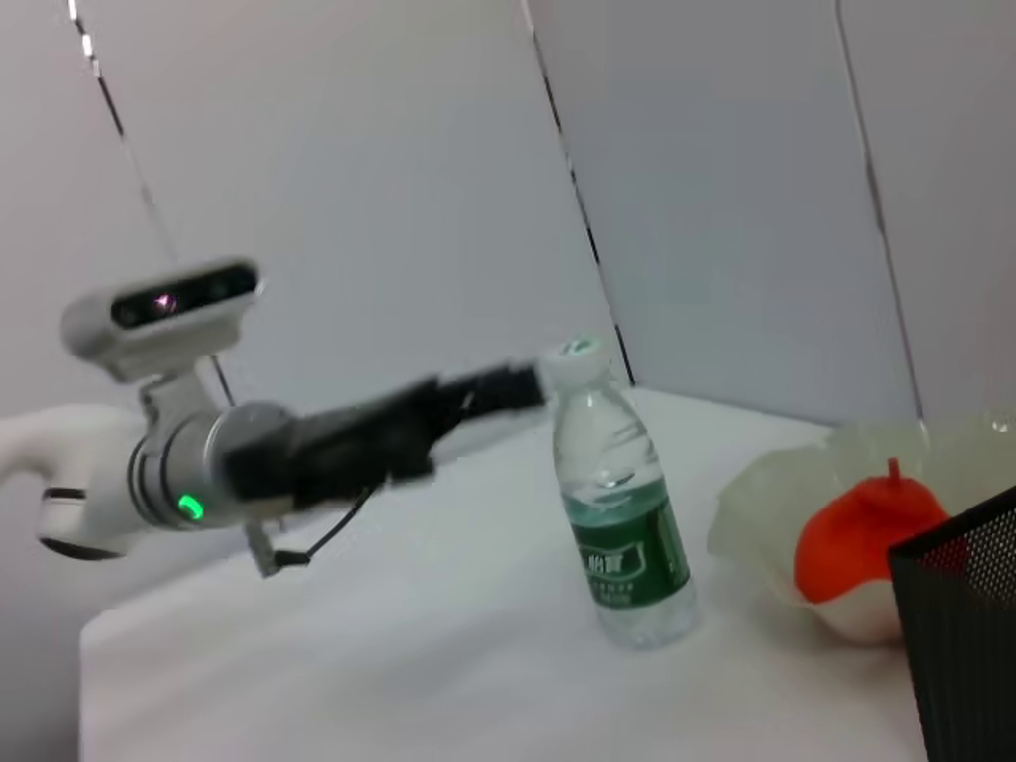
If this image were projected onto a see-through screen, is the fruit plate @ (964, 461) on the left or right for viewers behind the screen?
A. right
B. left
B.
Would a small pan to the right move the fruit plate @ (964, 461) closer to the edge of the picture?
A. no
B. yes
A.
